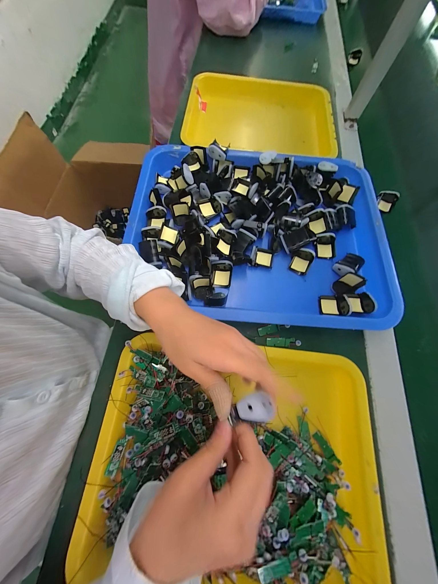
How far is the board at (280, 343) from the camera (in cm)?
30.4
